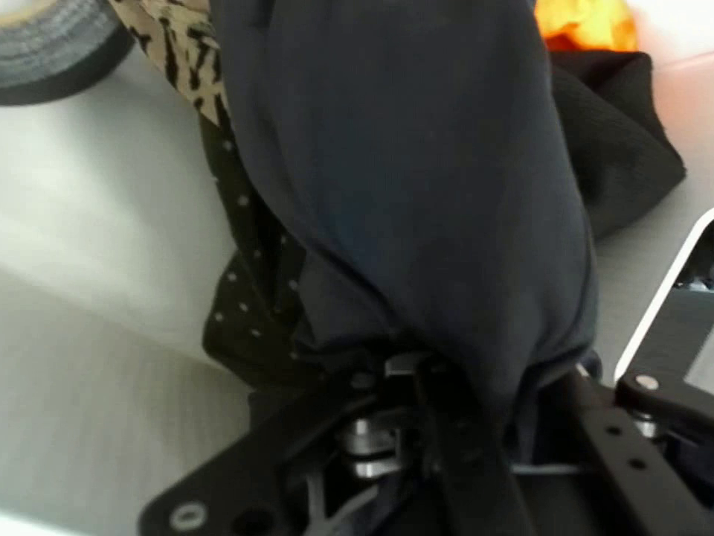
> The black cloth at (x=410, y=172) is how far from the camera in millimeters? Digits only.
118
> What distance separates the point at (x=202, y=324) from the camera in millimeters? Digits only.
266
> Compute the norm of the vector from the point at (x=431, y=142) to the point at (x=452, y=196). (Unit: millimeters) Digits only.
12
> Is the point at (x=248, y=394) at a shallower depth than the point at (x=337, y=379)?
nope
> Estimate the distance from the camera to the point at (x=467, y=318). (Unit: millimeters) Digits only.
118
